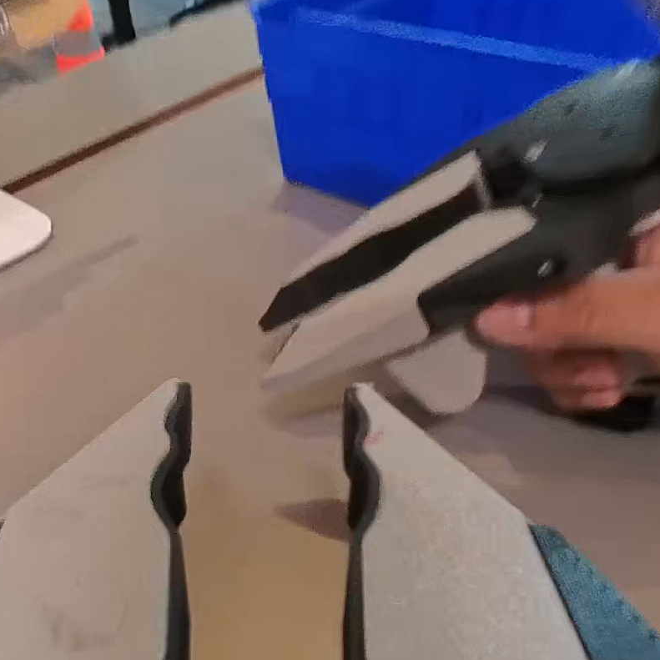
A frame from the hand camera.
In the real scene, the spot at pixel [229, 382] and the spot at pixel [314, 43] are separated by twenty centimetres, point to point.
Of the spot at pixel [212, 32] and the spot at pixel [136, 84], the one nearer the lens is the spot at pixel [136, 84].
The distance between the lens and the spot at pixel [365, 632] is seven centimetres.
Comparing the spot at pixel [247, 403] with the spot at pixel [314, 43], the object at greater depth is the spot at pixel [314, 43].
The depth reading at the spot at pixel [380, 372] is thirty-two centimetres.
